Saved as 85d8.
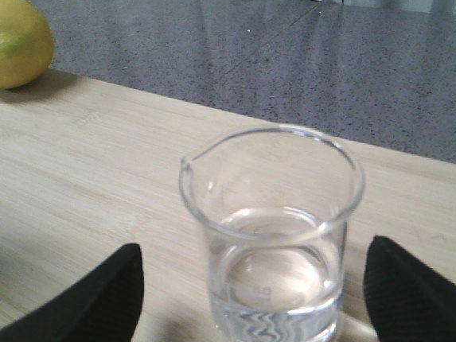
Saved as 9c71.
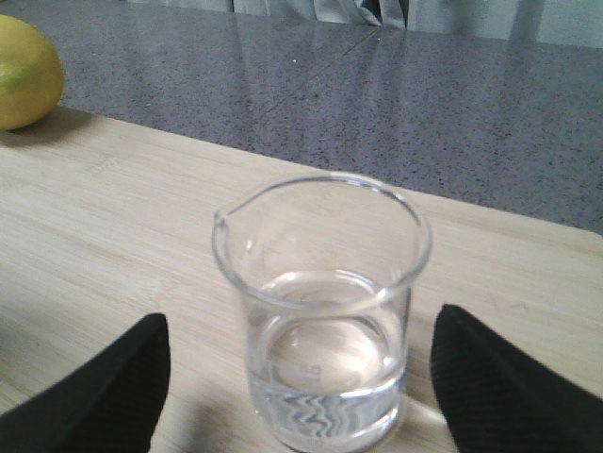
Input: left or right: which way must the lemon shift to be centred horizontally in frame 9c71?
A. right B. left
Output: A. right
